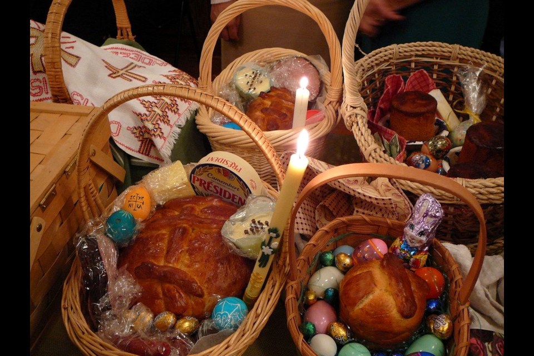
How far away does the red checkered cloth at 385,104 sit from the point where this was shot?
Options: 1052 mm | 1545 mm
1052 mm
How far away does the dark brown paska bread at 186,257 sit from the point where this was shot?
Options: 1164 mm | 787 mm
787 mm
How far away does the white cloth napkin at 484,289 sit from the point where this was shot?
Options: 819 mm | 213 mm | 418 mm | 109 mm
819 mm
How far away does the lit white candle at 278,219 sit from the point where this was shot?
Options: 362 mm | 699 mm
699 mm
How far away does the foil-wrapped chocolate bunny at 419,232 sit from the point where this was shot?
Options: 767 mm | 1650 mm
767 mm
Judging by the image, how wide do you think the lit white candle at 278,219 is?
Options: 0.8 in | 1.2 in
0.8 in
